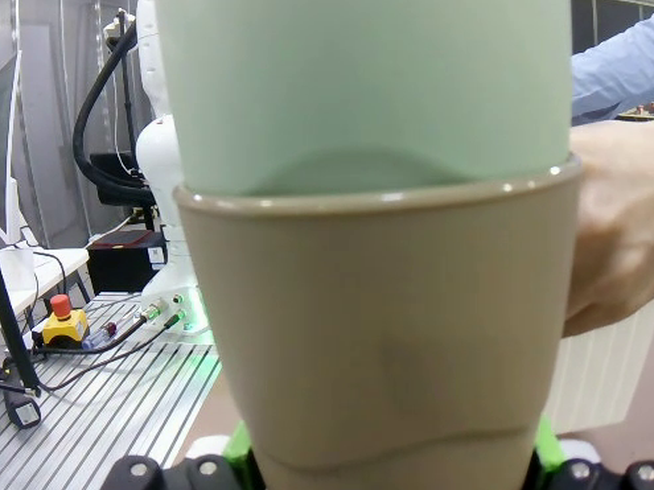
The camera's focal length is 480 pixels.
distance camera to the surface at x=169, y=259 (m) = 0.851
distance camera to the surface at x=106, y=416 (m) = 0.641
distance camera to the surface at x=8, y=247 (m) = 0.852
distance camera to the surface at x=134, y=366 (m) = 0.771
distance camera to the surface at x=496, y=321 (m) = 0.065
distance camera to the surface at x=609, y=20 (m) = 4.959
